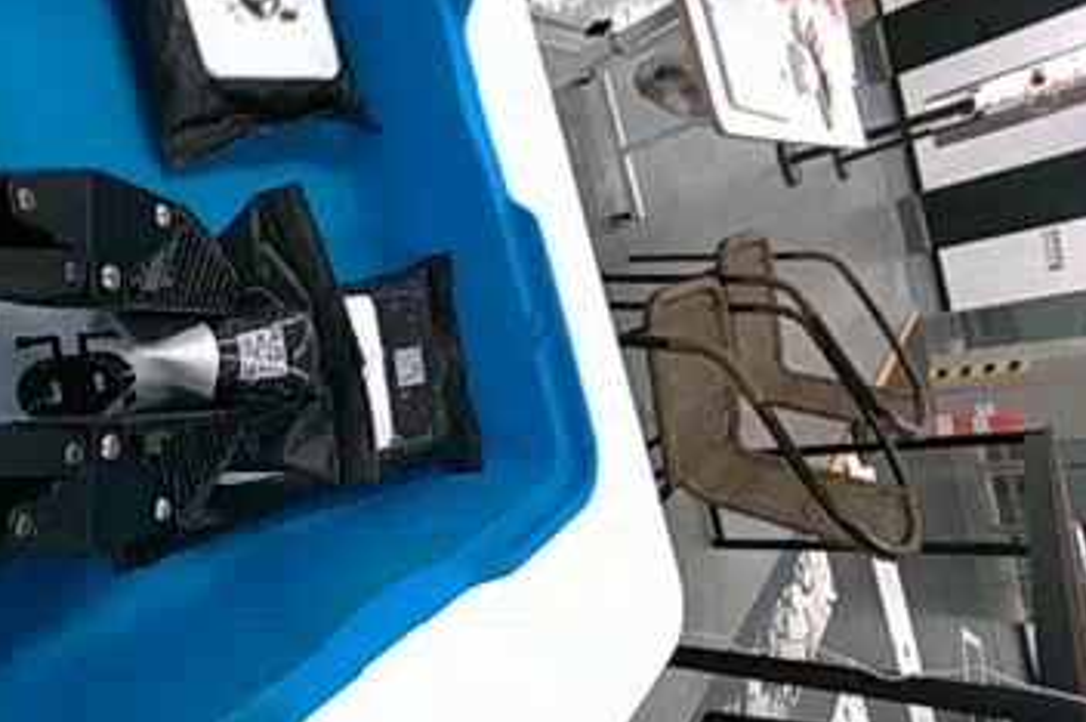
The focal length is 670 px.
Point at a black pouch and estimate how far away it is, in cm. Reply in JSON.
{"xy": [254, 75], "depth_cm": 23.1}
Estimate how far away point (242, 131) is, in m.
0.237
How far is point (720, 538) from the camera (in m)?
2.252
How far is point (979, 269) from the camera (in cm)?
650.3
